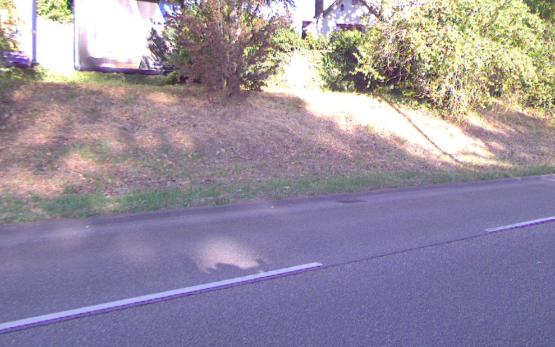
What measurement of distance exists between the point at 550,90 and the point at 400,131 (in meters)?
10.8

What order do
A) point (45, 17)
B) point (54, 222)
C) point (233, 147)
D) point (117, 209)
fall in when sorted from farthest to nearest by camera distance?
point (45, 17) → point (233, 147) → point (117, 209) → point (54, 222)

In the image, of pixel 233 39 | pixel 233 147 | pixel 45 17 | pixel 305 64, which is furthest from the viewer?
pixel 305 64

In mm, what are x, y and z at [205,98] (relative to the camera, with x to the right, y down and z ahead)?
(-1985, -2012, 15680)

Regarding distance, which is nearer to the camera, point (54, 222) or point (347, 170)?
point (54, 222)

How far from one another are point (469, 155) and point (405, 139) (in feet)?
6.74

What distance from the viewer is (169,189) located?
1047cm

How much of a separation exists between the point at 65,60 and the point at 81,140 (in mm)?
7715

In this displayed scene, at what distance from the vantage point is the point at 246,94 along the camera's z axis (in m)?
16.4

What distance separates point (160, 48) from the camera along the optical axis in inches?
811

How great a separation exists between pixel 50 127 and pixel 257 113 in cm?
534

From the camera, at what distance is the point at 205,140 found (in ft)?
45.5

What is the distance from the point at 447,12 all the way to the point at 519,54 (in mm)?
3411

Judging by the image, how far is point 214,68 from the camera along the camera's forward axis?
14825mm

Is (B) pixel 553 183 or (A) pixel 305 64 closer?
(B) pixel 553 183

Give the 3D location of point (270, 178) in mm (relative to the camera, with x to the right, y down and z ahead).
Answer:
(-127, 84, 11877)

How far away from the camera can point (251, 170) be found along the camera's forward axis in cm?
1257

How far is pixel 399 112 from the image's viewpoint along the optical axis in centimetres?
1938

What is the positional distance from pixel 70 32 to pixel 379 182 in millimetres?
12439

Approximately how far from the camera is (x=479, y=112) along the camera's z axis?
21.3m

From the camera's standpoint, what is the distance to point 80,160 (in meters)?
11.8

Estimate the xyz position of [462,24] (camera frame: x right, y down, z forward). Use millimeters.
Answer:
(6248, -4792, 17911)

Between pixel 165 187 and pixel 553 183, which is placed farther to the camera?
pixel 553 183
